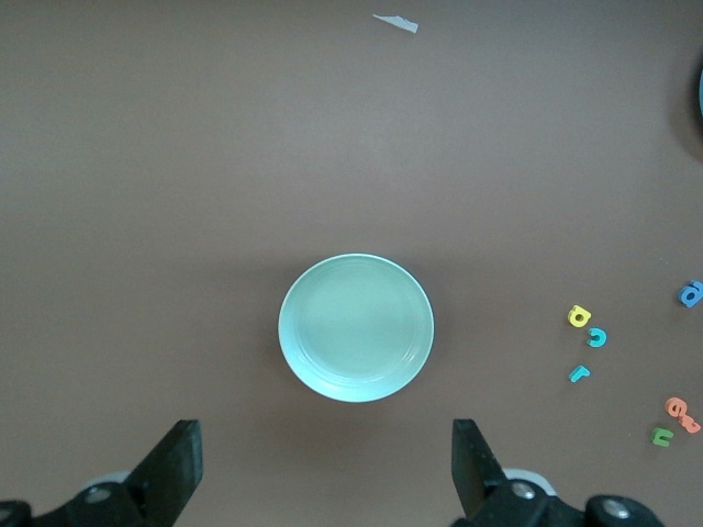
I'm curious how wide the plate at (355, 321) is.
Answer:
197 mm
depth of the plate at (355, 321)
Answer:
562 mm
